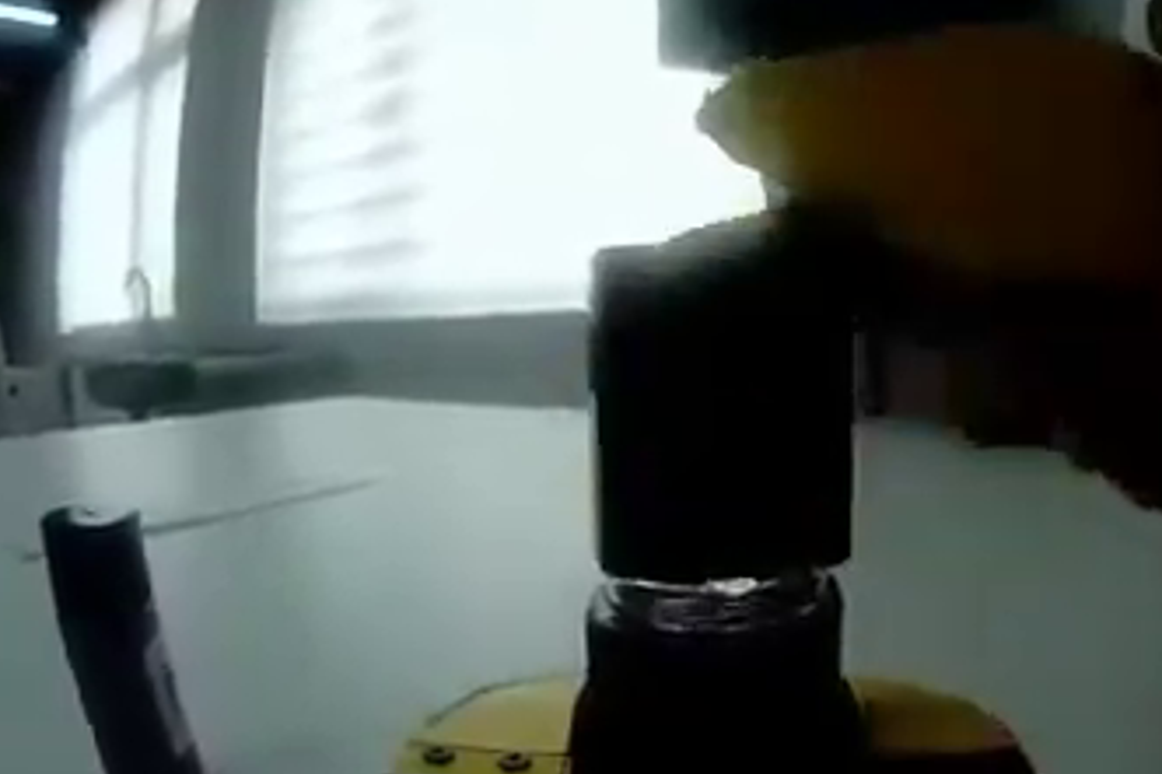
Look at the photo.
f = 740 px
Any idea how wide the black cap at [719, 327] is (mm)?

About 31 millimeters.

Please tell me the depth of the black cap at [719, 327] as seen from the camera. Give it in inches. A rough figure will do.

About 3 inches.

